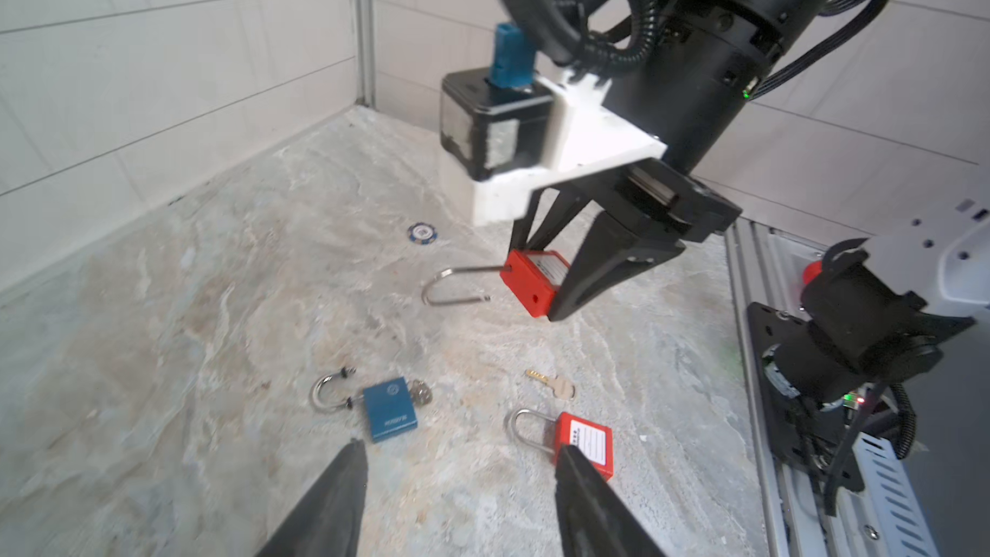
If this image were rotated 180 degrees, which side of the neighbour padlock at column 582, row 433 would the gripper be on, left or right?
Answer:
Right.
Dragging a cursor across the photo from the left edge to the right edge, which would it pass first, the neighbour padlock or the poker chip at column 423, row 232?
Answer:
The poker chip.
